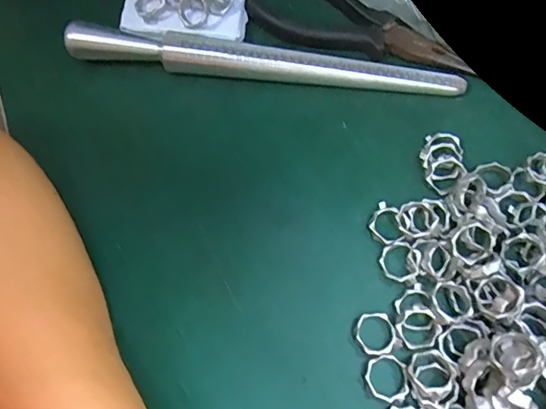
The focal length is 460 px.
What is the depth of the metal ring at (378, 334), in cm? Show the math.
Edge pixels: (353, 335), (396, 335)
Real size ≈ 2.1 cm
Size in pixels = 396 − 353 = 43 px
Depth = focal length × real size ÷ size in pixels = 460 × 2.1 ÷ 43 = 22.5 cm
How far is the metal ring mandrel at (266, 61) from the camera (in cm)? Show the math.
Edge pixels: (64, 38), (466, 91)
Real size ≈ 24.7 cm
Size in pixels = √((466 − 64)² + (91 − 38)²) = 405 px
Depth = focal length × real size ÷ size in pixels = 460 × 24.7 ÷ 405 = 28.1 cm
